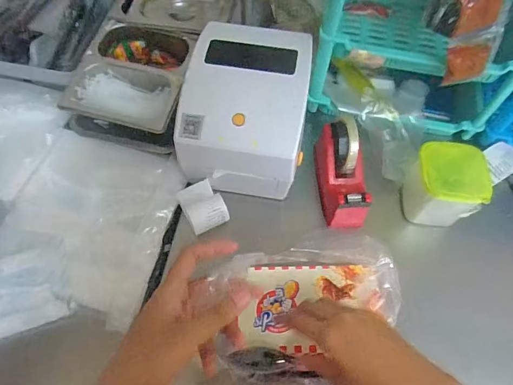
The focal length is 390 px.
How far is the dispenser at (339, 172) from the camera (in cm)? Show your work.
Opposite edges: (330, 122), (351, 228)
Physical size ≈ 16.7 cm
Apparent size = √((351 − 330)² + (228 − 122)²) = 108 px
Depth = focal length × physical size / apparent size = 390 × 16.7 / 108 = 60.3 cm
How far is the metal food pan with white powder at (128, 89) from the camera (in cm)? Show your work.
Opposite edges: (71, 79), (175, 104)
Physical size ≈ 17.2 cm
Apparent size = √((175 − 71)² + (104 − 79)²) = 107 px
Depth = focal length × physical size / apparent size = 390 × 17.2 / 107 = 62.7 cm
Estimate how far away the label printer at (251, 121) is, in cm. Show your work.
Opposite edges: (252, 26), (231, 192)
Physical size ≈ 25.9 cm
Apparent size = √((252 − 231)² + (192 − 26)²) = 167 px
Depth = focal length × physical size / apparent size = 390 × 25.9 / 167 = 60.5 cm
